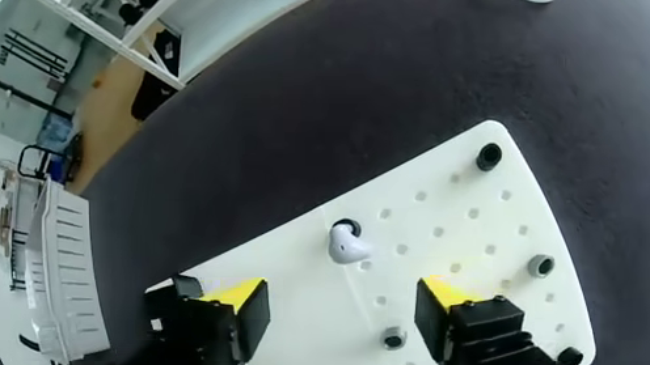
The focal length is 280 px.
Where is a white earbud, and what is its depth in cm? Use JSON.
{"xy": [347, 249], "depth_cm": 11.0}
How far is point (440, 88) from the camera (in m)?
0.155
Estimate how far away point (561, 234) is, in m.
0.114
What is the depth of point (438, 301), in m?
0.083
